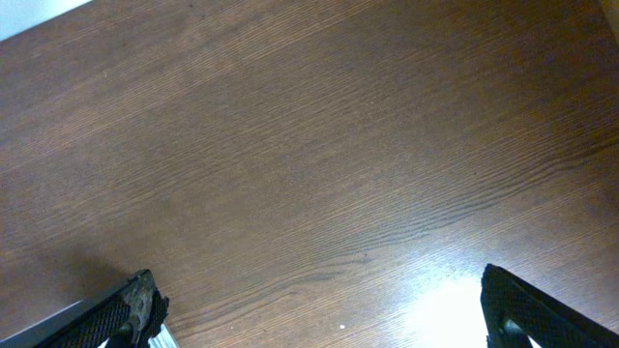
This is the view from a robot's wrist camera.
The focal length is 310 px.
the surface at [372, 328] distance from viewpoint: 15 inches
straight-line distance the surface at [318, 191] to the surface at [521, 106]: 10 inches
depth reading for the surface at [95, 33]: 15 inches
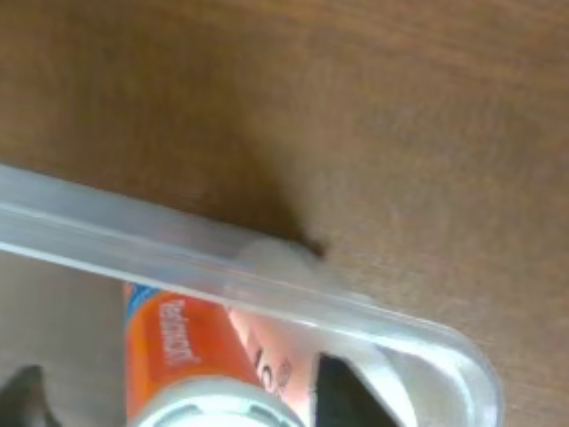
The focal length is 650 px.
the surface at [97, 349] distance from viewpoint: 9 inches
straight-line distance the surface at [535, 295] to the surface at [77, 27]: 8 inches
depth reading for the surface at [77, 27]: 8 inches
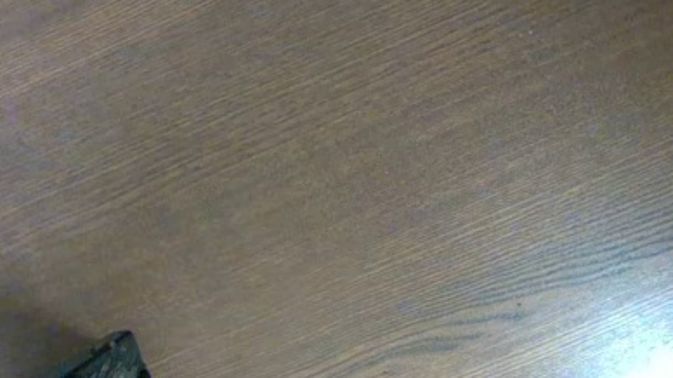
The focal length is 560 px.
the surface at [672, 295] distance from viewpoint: 14 inches
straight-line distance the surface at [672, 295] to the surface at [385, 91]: 9 inches
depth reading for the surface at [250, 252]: 15 inches
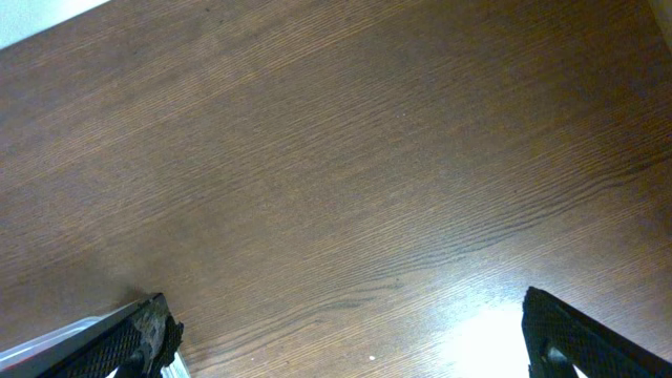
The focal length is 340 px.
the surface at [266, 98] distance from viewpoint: 15 inches
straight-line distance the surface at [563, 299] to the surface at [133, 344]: 17 inches
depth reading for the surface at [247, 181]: 15 inches
